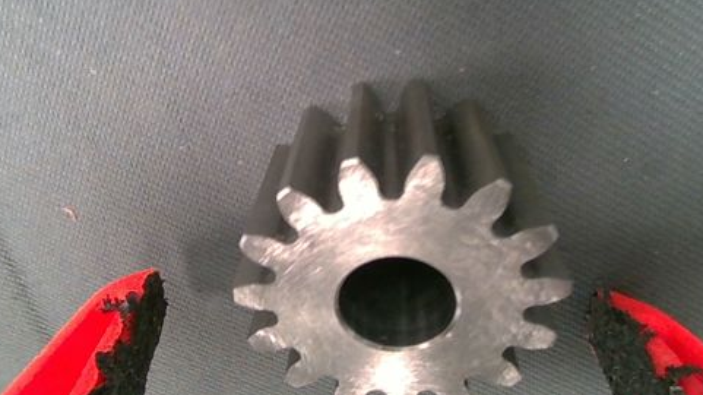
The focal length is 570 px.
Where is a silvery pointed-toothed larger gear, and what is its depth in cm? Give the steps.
Position in the image: (396, 310)
Endpoints: (300, 125), (467, 388)
Apparent size = sqrt((467 - 300)^2 + (388 - 125)^2) = 312 px
Actual size: about 4.4 cm
Depth = focal length * actual size / apparent size = 570 * 4.4 / 312 = 8.0 cm
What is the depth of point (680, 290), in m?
0.099
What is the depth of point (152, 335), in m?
0.093
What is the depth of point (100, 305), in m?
0.083
